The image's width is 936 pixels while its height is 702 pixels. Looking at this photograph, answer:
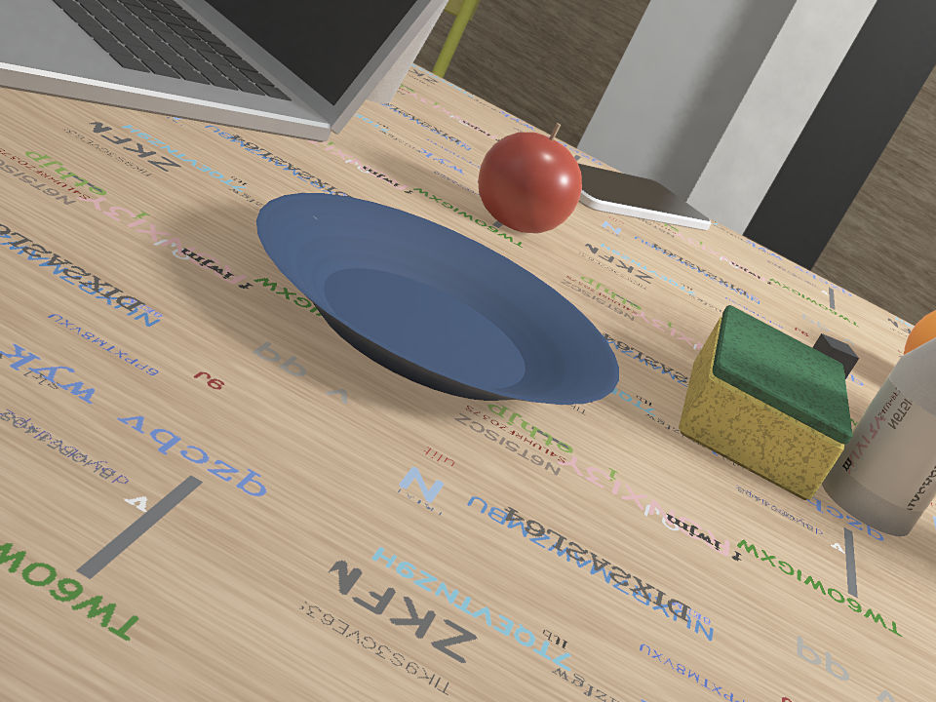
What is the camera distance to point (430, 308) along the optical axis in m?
0.557

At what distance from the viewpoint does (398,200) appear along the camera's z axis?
68.7cm

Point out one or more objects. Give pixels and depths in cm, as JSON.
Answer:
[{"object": "sponge", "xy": [767, 404], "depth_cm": 55.2}]

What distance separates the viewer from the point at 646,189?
0.949m

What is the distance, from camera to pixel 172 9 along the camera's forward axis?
78.1cm

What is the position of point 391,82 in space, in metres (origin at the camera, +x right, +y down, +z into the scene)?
(-0.053, -0.184, 0.850)

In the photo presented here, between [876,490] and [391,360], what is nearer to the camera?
[391,360]

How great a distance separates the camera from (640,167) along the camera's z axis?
320.0 centimetres

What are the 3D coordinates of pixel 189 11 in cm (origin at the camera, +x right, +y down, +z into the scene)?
(-18.0, -21.9, 80.0)

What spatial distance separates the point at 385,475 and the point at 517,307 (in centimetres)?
18.4

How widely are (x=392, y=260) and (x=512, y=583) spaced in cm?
22.3

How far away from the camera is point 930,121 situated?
3560 mm

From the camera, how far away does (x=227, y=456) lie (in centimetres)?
38.8

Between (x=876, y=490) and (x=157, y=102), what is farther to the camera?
(x=157, y=102)

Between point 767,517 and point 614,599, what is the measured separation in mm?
139

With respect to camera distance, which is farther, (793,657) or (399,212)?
(399,212)

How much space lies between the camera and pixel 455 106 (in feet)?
3.116

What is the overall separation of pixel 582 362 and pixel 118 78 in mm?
277
